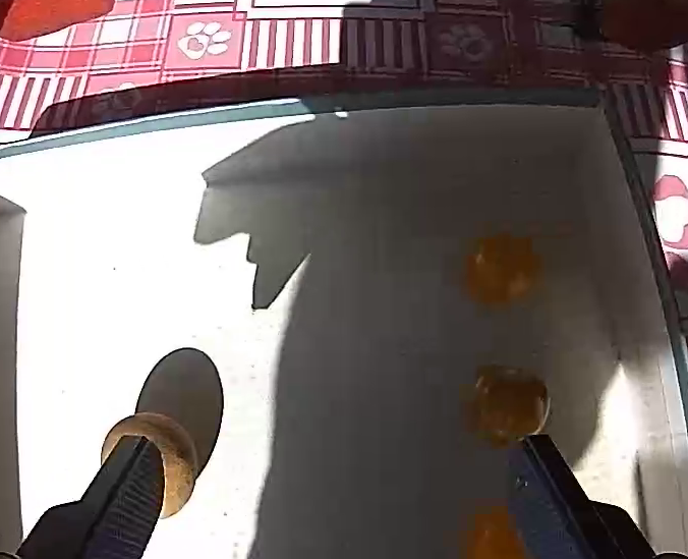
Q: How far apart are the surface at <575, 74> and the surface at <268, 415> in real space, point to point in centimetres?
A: 16.5 centimetres
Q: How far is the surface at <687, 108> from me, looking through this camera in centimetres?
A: 21.3 centimetres
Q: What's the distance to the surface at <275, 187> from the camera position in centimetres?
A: 19.5 centimetres
